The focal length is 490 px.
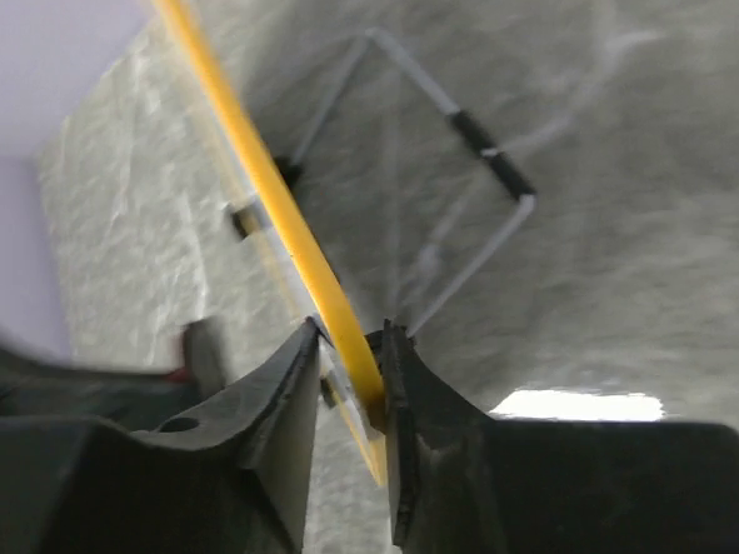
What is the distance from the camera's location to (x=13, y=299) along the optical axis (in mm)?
767

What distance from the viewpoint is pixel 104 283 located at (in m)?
0.642

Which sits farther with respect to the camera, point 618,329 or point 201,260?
point 201,260

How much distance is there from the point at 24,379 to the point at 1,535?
22.8 centimetres

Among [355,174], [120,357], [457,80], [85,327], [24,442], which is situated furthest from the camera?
[85,327]

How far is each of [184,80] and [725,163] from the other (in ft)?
1.365

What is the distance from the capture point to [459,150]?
0.859ft

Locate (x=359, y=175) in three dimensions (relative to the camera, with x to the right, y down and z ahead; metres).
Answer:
(-0.006, -0.065, 0.313)

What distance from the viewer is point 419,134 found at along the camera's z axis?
277mm

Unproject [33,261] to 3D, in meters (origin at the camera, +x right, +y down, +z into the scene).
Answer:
(-0.546, -0.024, 0.790)

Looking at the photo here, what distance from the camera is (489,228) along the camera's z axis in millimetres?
257

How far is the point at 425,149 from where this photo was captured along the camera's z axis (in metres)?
0.276

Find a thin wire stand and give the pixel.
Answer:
(485, 150)

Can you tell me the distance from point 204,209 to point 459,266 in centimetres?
27.1

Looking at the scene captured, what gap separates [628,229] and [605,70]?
0.069 metres

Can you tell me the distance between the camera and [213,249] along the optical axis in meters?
0.446

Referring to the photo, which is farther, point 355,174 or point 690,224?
point 355,174

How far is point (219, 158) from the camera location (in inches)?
16.39
